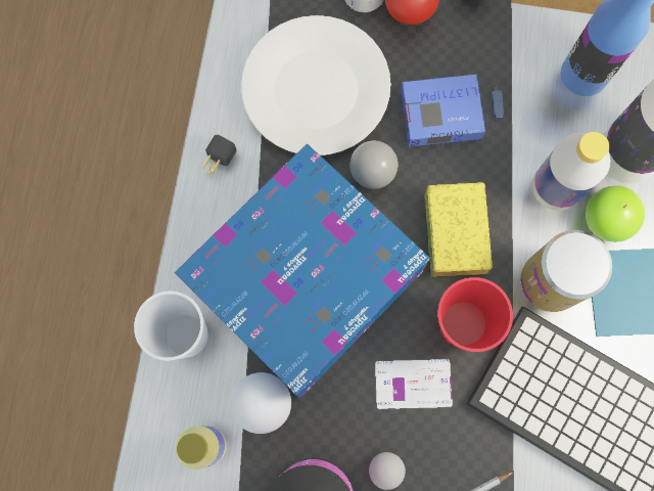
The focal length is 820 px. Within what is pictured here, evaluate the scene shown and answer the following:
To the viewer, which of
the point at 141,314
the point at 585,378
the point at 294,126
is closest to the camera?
the point at 141,314

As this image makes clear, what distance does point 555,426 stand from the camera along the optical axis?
35.85 inches

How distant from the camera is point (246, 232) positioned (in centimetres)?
88.6

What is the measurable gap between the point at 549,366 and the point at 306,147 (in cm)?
37.0

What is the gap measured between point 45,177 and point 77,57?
30.1cm

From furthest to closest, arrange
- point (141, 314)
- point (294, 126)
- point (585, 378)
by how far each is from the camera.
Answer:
1. point (294, 126)
2. point (585, 378)
3. point (141, 314)

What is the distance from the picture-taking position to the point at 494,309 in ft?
3.00

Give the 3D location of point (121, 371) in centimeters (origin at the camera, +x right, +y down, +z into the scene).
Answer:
(-45.0, 27.6, 178.4)

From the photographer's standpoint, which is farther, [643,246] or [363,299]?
[643,246]

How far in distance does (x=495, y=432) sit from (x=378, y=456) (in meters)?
0.14

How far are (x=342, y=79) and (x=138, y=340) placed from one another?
40.8cm

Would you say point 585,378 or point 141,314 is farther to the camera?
point 585,378

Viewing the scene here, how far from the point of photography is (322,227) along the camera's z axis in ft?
2.91

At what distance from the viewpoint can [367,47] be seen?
101.1 centimetres

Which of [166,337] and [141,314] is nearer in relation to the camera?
[141,314]

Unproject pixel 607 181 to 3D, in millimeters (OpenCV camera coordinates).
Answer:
(339, -77, 988)

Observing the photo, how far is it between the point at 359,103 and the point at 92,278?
1028 millimetres

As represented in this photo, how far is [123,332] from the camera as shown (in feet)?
5.91

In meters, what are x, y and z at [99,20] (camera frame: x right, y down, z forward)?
(-0.546, -0.538, 1.962)

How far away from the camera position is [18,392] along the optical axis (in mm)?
1778

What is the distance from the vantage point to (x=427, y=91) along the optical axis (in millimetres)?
986

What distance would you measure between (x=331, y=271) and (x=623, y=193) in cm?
34.6

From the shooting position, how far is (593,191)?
985 millimetres
